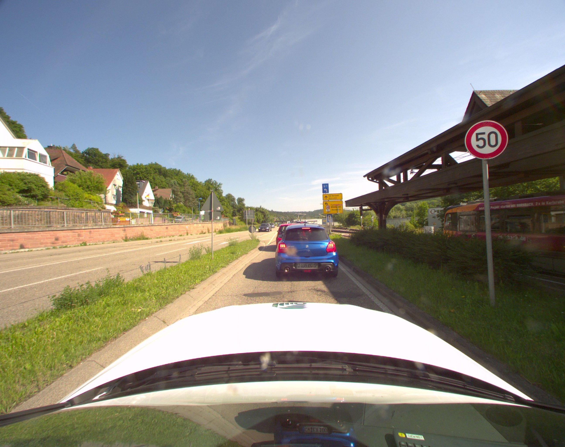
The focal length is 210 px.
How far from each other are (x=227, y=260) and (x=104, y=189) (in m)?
31.8

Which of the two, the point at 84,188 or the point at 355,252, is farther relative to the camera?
the point at 84,188

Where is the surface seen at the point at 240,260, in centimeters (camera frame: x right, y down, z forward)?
(-176, 146, 816)

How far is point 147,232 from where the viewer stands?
1977 cm

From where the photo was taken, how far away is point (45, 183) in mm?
18241

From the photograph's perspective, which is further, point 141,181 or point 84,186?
point 141,181

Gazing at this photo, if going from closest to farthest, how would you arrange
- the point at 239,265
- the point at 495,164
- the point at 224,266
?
the point at 495,164, the point at 224,266, the point at 239,265

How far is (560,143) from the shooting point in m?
3.47

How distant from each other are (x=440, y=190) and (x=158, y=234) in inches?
902

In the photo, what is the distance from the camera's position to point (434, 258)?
5.86 m

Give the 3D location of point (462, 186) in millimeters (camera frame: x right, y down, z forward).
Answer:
(6558, -1299, 7871)

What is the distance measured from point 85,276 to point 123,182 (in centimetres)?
5771

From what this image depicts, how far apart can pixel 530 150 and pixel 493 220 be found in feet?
58.6

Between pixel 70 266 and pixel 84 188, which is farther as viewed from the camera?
pixel 84 188

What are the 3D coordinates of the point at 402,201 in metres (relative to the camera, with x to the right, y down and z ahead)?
(7.18, -1.26, 13.06)

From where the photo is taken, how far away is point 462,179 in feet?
20.8

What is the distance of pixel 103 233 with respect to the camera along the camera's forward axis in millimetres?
15842

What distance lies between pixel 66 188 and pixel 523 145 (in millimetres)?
31845

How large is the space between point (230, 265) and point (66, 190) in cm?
2487

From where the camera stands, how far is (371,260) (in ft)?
22.7

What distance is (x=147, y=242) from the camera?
645 inches

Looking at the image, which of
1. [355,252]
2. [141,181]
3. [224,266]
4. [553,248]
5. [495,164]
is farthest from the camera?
[141,181]

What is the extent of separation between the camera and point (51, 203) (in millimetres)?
19256
